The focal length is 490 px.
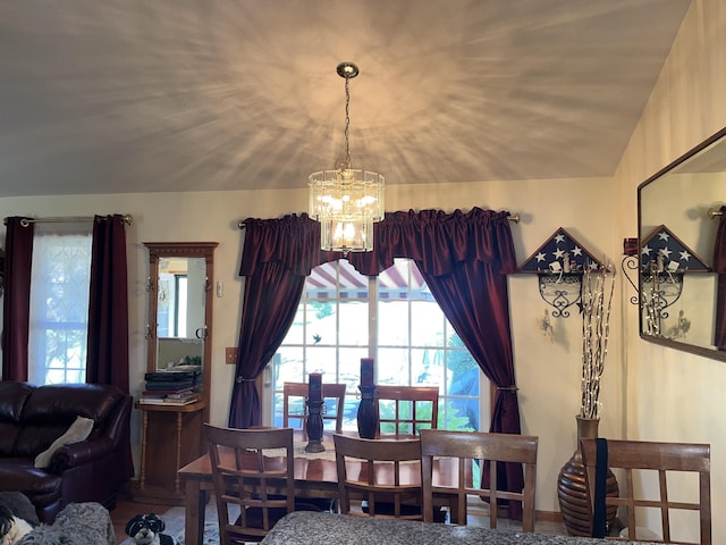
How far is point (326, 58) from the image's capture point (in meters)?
2.53

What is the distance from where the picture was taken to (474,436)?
1.69 meters

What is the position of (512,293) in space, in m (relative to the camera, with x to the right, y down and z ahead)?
(1.08, 0.15, 3.55)

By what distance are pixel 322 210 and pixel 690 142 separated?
173 cm

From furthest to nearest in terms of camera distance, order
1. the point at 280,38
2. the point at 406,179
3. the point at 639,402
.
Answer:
the point at 406,179 > the point at 639,402 > the point at 280,38

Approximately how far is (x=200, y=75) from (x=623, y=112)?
242 centimetres

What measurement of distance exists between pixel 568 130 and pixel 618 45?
0.66 metres

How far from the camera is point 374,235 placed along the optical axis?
3.64 m

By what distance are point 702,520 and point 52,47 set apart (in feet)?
11.1

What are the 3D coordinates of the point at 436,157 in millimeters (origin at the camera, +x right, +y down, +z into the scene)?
(505, -795, 3381)

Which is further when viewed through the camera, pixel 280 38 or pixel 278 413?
pixel 278 413

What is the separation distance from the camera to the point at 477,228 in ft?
11.6

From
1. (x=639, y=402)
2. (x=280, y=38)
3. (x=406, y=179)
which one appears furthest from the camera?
(x=406, y=179)

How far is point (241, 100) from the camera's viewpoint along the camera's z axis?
291cm

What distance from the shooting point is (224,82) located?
2752 mm

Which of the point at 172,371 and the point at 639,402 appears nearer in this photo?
the point at 639,402

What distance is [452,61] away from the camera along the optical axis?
8.23 feet

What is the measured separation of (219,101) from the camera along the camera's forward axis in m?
2.93

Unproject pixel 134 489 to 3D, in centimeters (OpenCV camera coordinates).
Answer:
(-177, 169, 380)

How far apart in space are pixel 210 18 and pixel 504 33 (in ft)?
4.58

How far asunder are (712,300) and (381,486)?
1500mm

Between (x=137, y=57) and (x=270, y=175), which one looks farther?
(x=270, y=175)

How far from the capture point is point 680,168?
2.24 meters
